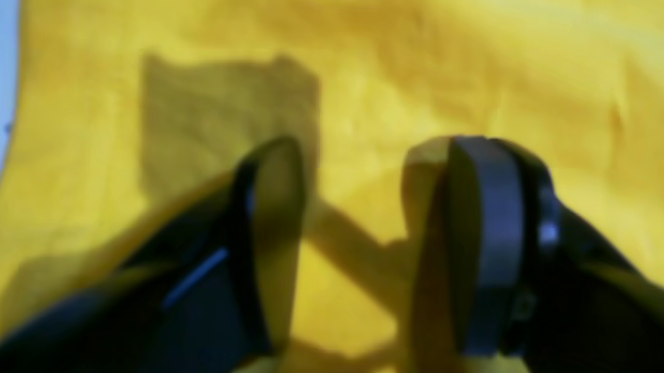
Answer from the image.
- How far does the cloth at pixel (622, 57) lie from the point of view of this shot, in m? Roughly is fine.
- 0.12 m.
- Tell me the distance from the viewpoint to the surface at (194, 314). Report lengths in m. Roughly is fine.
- 0.08 m.
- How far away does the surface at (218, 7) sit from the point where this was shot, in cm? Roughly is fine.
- 12 cm.
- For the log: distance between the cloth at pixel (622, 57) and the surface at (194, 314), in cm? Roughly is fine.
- 11 cm.
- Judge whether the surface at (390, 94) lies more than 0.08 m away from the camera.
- Yes.
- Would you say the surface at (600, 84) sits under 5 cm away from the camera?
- No.
